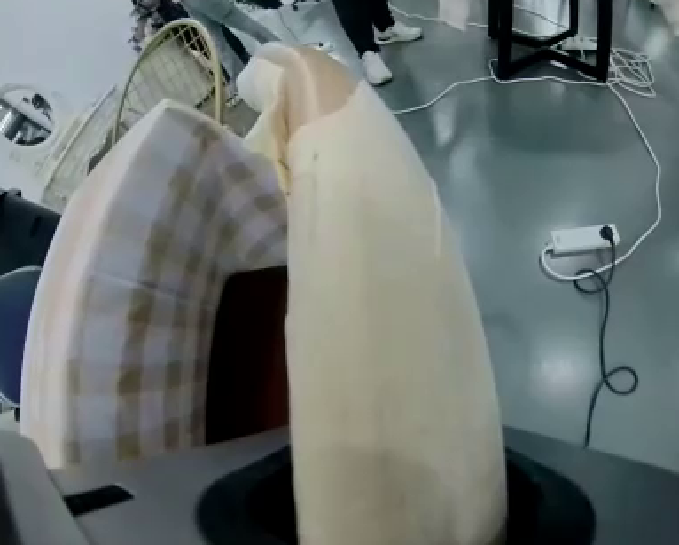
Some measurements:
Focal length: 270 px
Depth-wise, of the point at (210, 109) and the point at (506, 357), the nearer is the point at (506, 357).
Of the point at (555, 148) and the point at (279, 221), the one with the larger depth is the point at (555, 148).
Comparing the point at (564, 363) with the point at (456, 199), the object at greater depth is the point at (456, 199).
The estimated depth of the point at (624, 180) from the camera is 51 cm.
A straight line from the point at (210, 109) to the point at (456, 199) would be 242 cm long.
